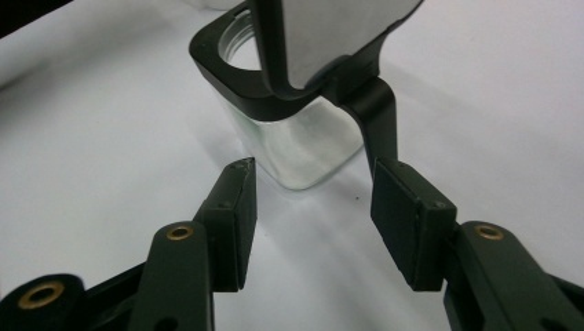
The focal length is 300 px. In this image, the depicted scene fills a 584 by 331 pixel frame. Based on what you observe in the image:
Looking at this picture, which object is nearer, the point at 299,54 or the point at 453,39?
the point at 299,54

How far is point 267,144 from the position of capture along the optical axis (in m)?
0.21

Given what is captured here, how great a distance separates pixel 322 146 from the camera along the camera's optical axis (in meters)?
0.20

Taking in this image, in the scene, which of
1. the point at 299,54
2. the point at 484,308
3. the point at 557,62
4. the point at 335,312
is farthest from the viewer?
the point at 557,62

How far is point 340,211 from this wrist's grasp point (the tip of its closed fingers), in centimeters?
6.3

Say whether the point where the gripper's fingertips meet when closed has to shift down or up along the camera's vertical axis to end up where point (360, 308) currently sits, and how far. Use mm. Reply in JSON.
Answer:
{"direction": "down", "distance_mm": 61}

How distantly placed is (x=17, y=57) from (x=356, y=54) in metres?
0.46

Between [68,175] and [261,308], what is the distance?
0.627 ft

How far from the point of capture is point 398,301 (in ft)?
0.45

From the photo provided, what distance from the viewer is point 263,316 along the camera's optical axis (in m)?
0.15

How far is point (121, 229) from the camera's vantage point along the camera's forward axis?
0.19 meters

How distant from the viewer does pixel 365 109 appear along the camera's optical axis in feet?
0.36

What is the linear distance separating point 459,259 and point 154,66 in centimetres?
30.6

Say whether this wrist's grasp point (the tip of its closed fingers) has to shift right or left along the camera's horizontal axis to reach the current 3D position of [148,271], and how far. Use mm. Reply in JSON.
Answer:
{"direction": "left", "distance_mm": 36}

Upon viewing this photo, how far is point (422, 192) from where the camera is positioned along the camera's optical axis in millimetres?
78

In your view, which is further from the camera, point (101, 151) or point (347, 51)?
point (101, 151)

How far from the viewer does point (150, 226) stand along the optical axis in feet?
0.62

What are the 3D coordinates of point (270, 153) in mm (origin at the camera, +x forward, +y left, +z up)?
(202, 14, 8)

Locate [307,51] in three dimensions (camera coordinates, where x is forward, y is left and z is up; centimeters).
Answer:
(7.8, -0.4, 2.9)

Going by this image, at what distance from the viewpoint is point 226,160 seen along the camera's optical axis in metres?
0.21

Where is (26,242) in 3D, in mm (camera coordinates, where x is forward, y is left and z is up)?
(205, 183, -53)

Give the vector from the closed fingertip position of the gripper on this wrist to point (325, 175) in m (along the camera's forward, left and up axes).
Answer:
(0.071, -0.012, 0.000)

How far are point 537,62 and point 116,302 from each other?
259mm

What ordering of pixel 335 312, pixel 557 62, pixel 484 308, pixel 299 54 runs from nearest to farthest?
pixel 484 308, pixel 299 54, pixel 335 312, pixel 557 62

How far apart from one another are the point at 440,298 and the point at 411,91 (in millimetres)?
133

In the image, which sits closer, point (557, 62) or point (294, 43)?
point (294, 43)

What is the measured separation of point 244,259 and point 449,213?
0.172 feet
